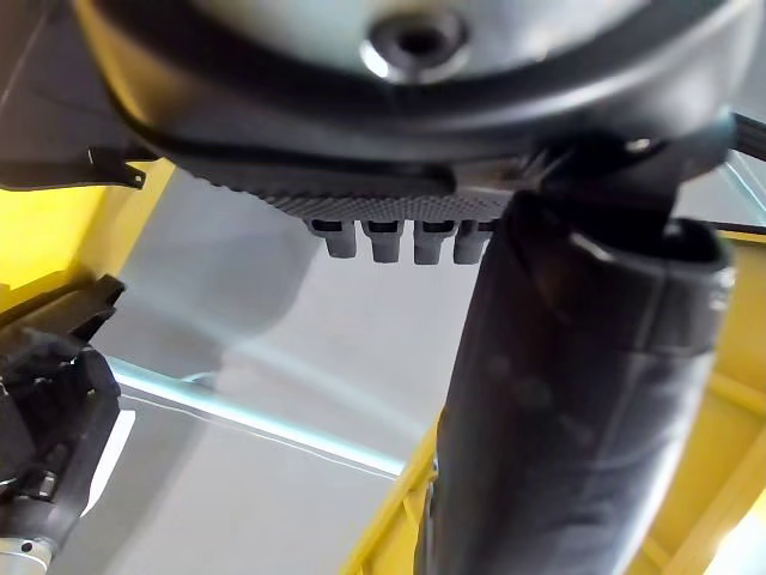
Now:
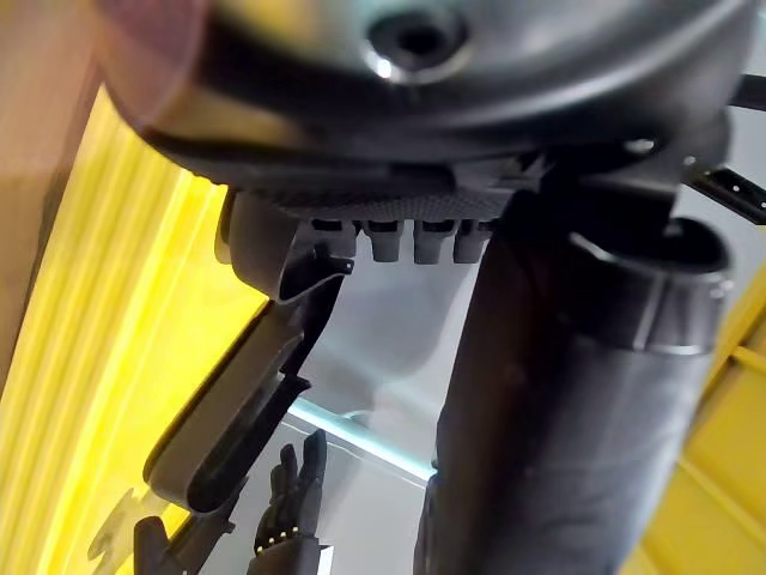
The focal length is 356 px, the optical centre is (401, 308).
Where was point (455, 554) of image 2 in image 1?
on the gripper
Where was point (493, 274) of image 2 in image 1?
on the gripper
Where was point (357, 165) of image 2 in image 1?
on the gripper
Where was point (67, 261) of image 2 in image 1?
out of view
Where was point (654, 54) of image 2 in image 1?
on the gripper
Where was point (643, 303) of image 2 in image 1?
on the gripper
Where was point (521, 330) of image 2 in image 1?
on the gripper
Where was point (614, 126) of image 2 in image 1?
on the gripper
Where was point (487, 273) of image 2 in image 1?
on the gripper
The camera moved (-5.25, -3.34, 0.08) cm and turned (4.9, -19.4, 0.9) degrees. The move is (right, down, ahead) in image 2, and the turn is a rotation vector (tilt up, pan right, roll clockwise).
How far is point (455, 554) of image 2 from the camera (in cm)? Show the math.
Match in image 1: it moves with the camera, so can't triangulate
Depth ~ 7.0 cm
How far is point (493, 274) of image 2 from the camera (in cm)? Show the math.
Match in image 1: it moves with the camera, so can't triangulate
Depth ~ 5.5 cm
